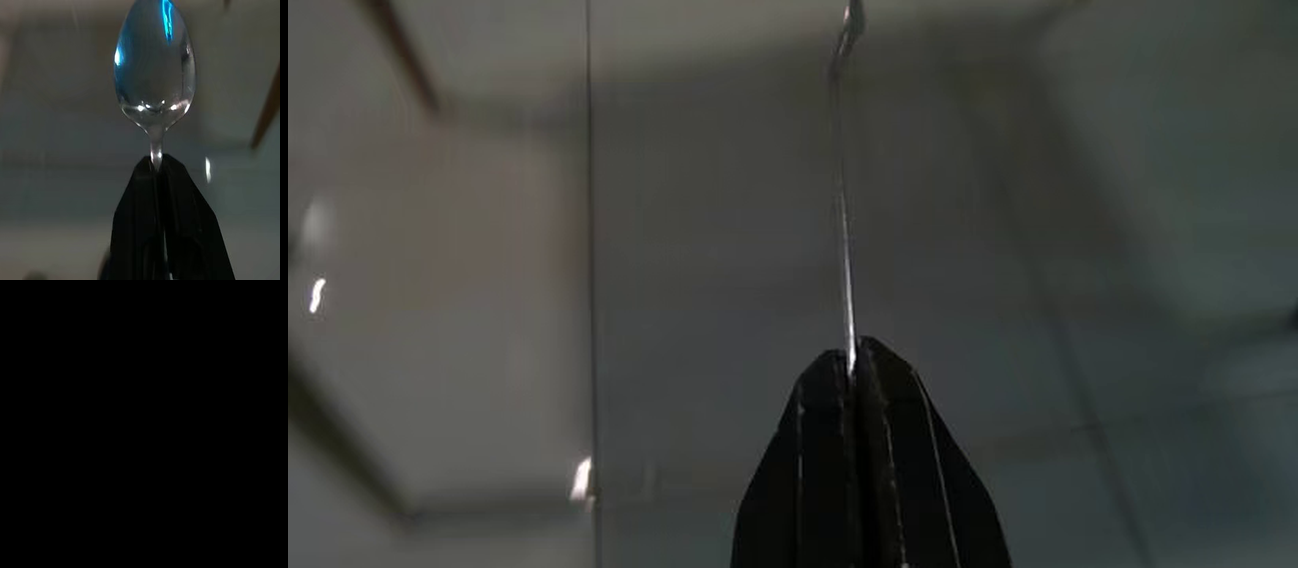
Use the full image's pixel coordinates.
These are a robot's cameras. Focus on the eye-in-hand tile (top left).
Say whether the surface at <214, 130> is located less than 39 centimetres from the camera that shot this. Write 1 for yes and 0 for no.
0
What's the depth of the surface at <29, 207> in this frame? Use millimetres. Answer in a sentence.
Measured from the camera, the surface at <29, 207> is 783 millimetres away.
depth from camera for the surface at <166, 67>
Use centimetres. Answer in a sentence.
Looking through the camera, the surface at <166, 67> is about 11.7 centimetres away.
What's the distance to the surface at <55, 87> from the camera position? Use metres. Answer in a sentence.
The distance from the camera to the surface at <55, 87> is 0.897 metres.
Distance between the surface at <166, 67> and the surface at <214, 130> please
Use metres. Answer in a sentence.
The surface at <166, 67> and the surface at <214, 130> sit about 0.772 metres from each other.
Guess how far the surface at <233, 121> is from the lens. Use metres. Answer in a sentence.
From the lens, the surface at <233, 121> is about 0.854 metres away.
